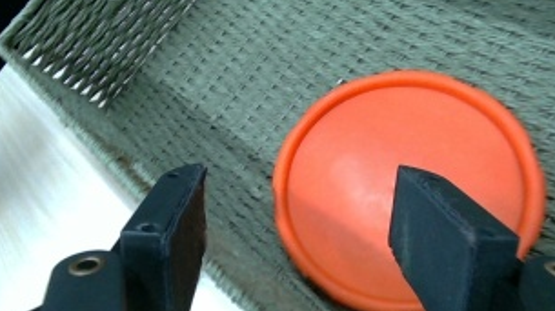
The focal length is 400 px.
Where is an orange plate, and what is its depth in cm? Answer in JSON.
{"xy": [412, 119], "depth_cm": 24.2}
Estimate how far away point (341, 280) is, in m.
0.228
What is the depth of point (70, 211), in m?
0.372
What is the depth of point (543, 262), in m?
0.067
